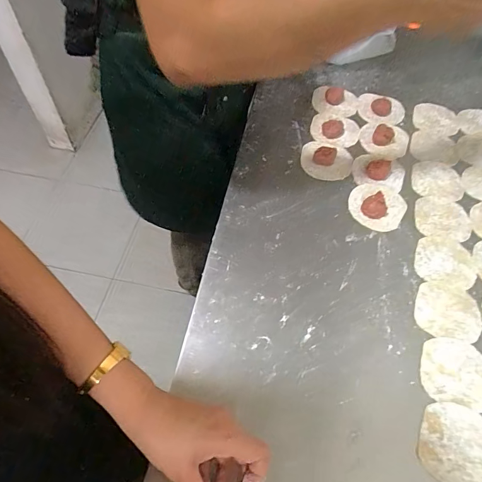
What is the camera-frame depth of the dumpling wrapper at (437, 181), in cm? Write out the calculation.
Edge pixels: (411, 181), (464, 189)
Actual span parallel to the image plane ≈ 8.3 cm
Apparent span = √((464 - 411)² + (189 - 181)²) = 54 px
Focal length ≈ 370 px
Distance = focal length × actual span / apparent span = 370 × 8.3 / 54 = 56.9 cm
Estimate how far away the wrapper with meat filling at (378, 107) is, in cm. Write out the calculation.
Edge pixels: (357, 106), (405, 112)
Actual span parallel to the image plane ≈ 8.6 cm
Apparent span = √((405 - 357)² + (112 - 106)²) = 48 px
Distance = focal length × actual span / apparent span = 370 × 8.6 / 48 = 66.3 cm
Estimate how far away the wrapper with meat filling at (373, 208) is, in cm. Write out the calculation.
Edge pixels: (347, 207), (407, 207)
Actual span parallel to the image plane ≈ 8.7 cm
Apparent span = 407 - 347 = 60 px
Distance = focal length × actual span / apparent span = 370 × 8.7 / 60 = 53.6 cm
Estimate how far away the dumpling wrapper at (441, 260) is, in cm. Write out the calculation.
Edge pixels: (414, 256), (476, 270)
Actual span parallel to the image plane ≈ 8.7 cm
Apparent span = √((476 - 414)² + (270 - 256)²) = 64 px
Distance = focal length × actual span / apparent span = 370 × 8.7 / 64 = 50.3 cm
